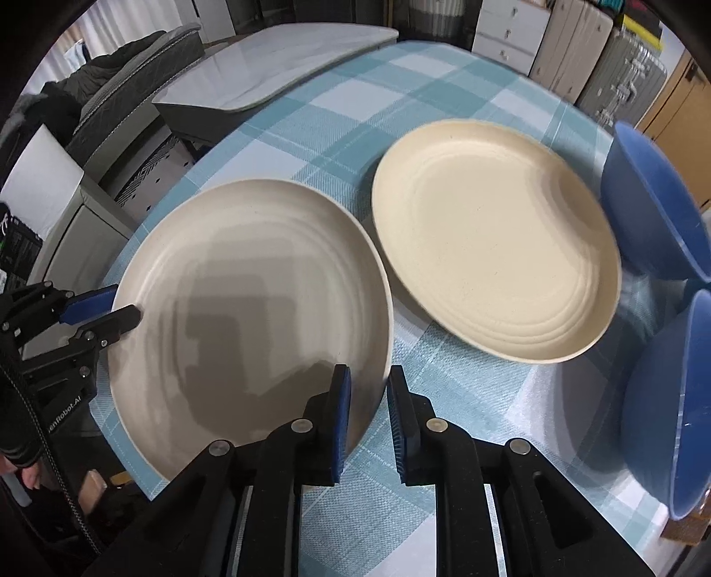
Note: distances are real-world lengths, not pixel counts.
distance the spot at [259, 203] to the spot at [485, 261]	16 centimetres
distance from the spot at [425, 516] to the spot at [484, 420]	7 centimetres
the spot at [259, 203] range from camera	16 centimetres
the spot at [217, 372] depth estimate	15 centimetres
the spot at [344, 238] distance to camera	15 centimetres
